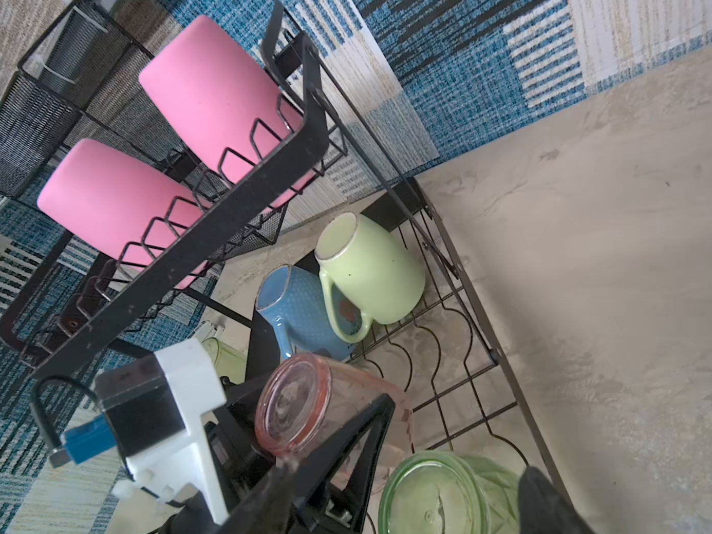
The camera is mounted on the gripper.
The lateral offset of the blue mug @ column 291, row 307 from the gripper fingertips is 11.7 centimeters to the left.
Relative to my fingers, the pale-green mug @ column 363, row 258 is on my left.
Ignoring sideways offset, the pale-green mug @ column 363, row 258 is ahead of the fingertips along the gripper's pointing direction by 24.9 centimeters.
Looking down the gripper's axis, the fingertips are behind the blue mug @ column 291, row 307 by 24.8 centimeters.
